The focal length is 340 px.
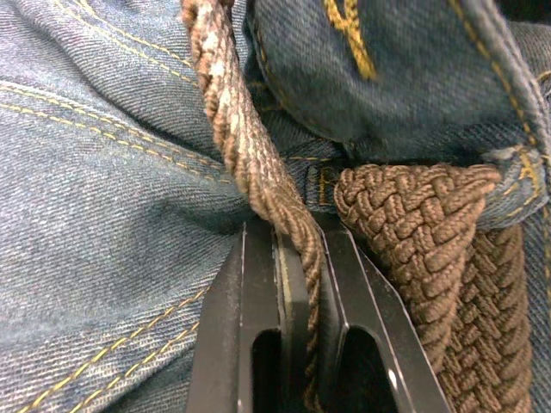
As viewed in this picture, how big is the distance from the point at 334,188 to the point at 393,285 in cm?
2.8

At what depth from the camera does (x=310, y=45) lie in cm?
6.9

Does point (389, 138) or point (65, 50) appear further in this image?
point (65, 50)

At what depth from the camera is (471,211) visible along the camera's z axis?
64mm

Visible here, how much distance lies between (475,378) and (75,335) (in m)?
0.085

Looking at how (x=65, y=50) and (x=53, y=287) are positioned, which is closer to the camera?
(x=53, y=287)

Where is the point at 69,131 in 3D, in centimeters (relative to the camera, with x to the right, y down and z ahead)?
(-5.6, -2.0, 9.2)

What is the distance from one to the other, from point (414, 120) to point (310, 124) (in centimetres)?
2.6

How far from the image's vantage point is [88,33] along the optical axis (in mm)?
102

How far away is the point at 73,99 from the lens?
0.313 feet

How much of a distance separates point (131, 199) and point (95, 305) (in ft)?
0.084

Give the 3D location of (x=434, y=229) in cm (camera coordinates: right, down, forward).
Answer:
(3.0, 0.5, 6.5)

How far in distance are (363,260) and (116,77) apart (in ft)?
0.282

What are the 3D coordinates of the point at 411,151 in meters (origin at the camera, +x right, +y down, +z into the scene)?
(0.030, -0.012, 0.074)

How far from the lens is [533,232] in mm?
72

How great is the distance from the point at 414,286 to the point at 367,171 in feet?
0.089

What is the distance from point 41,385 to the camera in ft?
0.213

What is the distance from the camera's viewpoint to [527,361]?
0.071 metres

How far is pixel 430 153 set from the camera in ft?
0.237

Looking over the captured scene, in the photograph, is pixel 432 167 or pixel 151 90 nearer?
pixel 432 167

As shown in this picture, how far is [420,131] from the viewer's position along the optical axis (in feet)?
0.223
